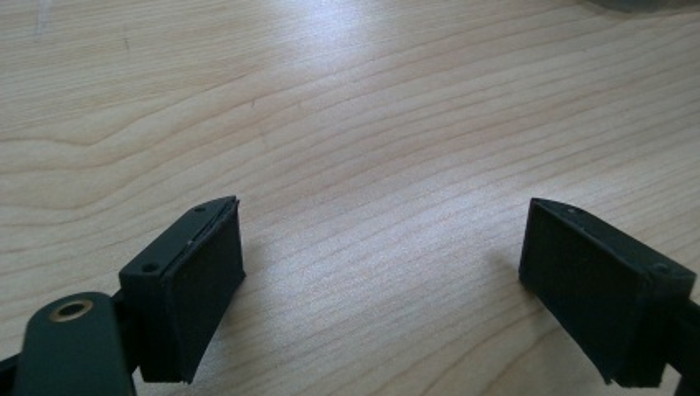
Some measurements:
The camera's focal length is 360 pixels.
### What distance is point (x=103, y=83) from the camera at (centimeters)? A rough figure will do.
14 cm.

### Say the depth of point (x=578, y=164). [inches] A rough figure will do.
5 in.

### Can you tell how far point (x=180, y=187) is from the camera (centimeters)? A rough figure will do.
12 cm.

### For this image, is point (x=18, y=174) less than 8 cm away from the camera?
No.

